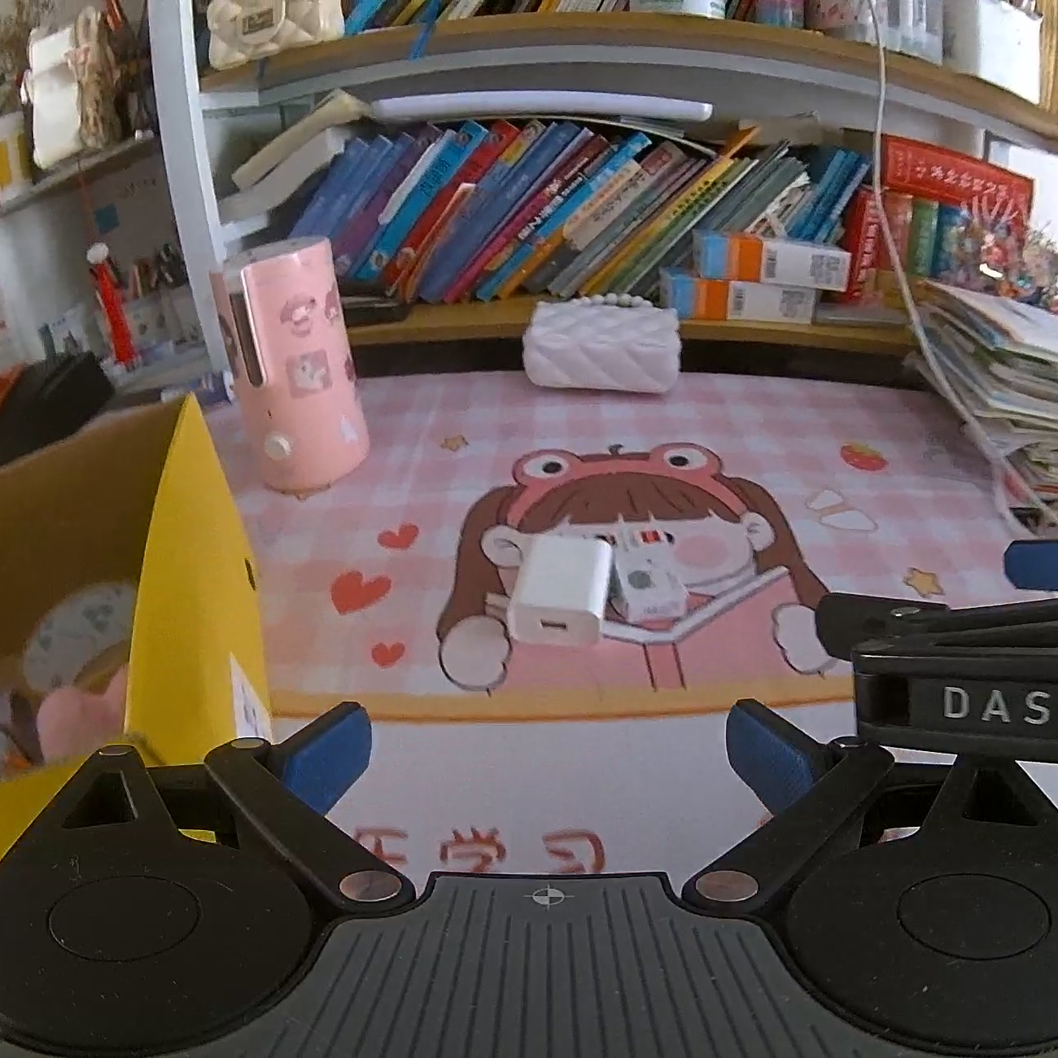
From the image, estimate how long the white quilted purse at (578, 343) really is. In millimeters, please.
around 121mm
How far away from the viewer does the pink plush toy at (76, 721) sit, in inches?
Roughly 7.0in from the viewpoint.
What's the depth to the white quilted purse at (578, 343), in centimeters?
Looks like 44.1cm.
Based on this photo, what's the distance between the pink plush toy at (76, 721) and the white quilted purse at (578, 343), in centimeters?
Estimated: 40.5cm.
